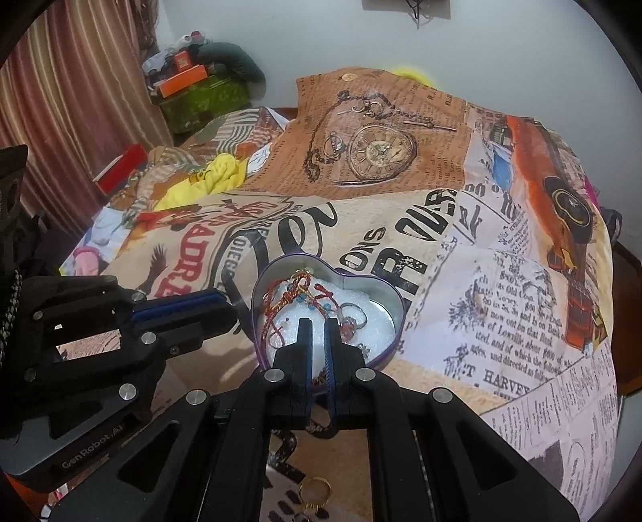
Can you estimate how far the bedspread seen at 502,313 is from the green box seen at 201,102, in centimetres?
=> I'd say 156.8cm.
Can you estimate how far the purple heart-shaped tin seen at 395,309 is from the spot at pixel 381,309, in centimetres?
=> I'd say 0.9cm.
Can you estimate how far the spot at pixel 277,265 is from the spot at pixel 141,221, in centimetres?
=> I'd say 27.1cm.
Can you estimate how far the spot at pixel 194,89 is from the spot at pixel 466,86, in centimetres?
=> I'd say 142.0cm.
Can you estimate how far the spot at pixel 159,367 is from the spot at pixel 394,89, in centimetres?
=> I'd say 59.1cm.
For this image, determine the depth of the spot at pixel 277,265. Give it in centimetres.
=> Roughly 17.6cm.
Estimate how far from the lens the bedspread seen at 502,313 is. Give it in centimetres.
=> It's roughly 15.4cm from the lens.
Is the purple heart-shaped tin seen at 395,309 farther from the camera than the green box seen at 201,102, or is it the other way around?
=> Probably the green box.
